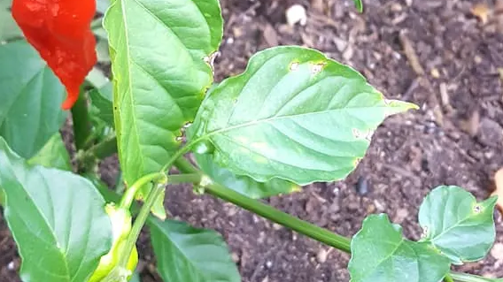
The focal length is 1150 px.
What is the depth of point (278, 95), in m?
0.441
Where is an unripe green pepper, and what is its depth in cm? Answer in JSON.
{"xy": [114, 252], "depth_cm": 40.6}
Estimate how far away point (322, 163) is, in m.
0.432
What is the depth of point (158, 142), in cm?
43.7
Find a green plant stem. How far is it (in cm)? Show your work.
Position in the image: (267, 210)
Edge pixels: (175, 164), (349, 249)
Size in pixels = √((349 − 175)² + (249 − 164)²) = 194 px
Real size ≈ 8.1 cm
Depth = focal length × real size ÷ size in pixels = 1150 × 8.1 ÷ 194 = 48.0 cm
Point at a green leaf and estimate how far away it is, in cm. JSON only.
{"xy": [156, 50], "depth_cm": 43.2}
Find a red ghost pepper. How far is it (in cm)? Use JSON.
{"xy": [58, 16], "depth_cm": 47.7}
